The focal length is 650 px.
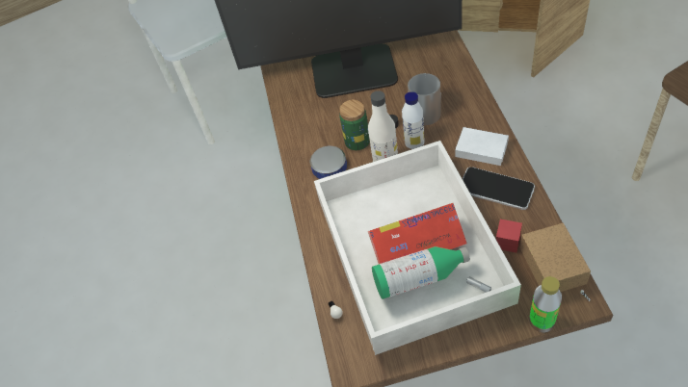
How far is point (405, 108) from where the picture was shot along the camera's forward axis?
1.47 meters

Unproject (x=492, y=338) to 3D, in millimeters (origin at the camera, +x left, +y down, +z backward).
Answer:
(-286, 279, -1236)

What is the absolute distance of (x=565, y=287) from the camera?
1.26m

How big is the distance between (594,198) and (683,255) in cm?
33.6

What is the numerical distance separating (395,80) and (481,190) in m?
0.42

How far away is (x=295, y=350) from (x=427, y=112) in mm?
891

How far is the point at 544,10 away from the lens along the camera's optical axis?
92.36 inches

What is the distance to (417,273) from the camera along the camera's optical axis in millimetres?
1257

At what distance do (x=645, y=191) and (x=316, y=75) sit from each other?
1.24 m

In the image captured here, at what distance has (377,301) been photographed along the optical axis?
1.31 m

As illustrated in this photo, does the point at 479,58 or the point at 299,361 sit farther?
the point at 479,58

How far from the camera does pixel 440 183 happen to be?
1476 millimetres

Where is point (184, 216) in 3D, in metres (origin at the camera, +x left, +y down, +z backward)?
(0.581, 0.083, -2.396)

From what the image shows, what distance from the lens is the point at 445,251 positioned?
128.1 cm

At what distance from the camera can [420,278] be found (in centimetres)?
126.0
